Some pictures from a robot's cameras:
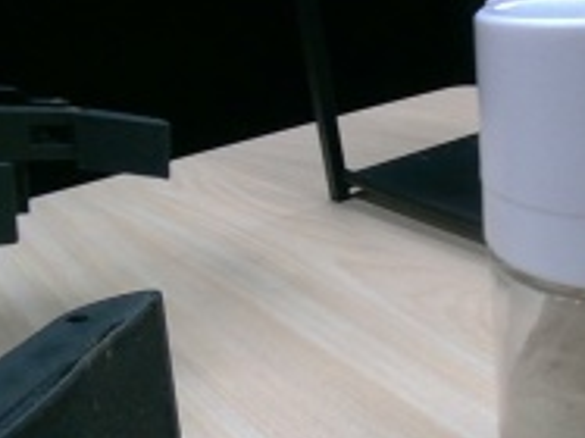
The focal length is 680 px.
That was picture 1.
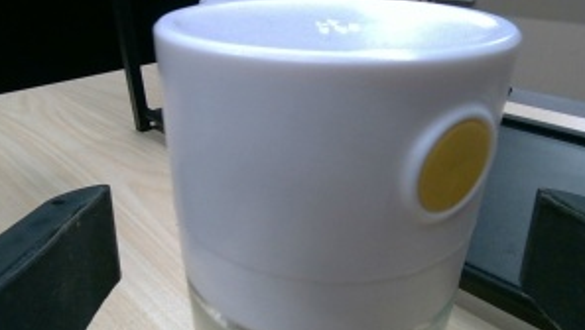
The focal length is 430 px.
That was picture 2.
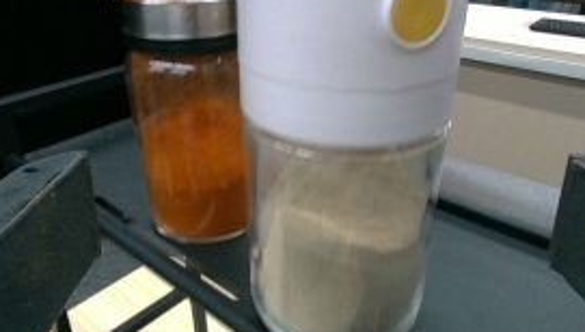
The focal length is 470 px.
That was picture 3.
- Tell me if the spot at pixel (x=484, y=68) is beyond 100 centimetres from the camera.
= Yes.
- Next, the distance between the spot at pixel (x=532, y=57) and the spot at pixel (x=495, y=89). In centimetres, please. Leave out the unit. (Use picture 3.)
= 14.2
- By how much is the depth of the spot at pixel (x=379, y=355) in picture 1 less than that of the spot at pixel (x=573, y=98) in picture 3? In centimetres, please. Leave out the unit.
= 106.7
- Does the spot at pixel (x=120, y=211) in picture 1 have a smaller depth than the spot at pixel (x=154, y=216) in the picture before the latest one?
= No.
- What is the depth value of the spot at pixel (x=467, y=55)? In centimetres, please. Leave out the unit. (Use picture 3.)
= 141.2
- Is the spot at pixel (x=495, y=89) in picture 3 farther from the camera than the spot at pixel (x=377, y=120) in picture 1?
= Yes.
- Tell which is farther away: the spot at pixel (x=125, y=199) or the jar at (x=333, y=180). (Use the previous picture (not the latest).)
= spot at pixel (x=125, y=199)
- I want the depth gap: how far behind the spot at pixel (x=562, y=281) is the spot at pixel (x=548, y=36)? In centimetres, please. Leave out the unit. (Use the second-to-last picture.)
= 129.4
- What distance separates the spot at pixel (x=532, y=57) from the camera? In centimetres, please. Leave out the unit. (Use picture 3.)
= 132.1
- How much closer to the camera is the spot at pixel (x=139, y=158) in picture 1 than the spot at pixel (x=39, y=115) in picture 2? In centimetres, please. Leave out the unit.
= 8.0
